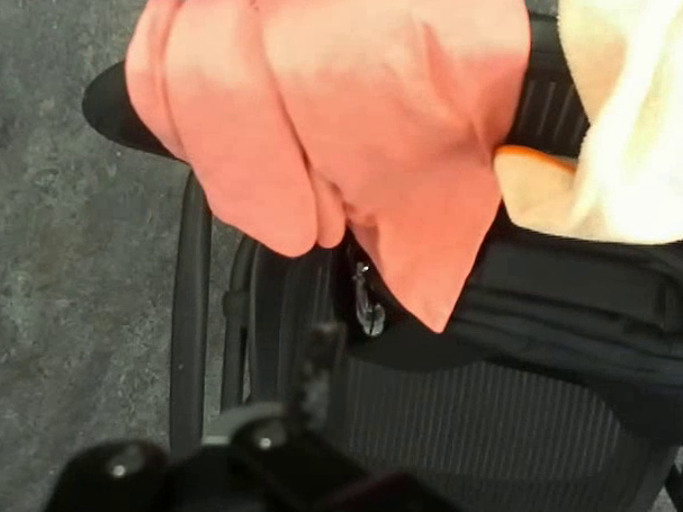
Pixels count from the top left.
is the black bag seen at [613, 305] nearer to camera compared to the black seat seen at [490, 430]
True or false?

true

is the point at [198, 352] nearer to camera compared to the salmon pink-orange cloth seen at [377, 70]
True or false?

false

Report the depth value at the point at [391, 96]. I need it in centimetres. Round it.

approximately 39 centimetres

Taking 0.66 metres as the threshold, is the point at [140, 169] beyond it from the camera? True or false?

true

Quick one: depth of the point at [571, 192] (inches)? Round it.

approximately 15 inches

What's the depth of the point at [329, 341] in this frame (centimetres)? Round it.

approximately 15 centimetres

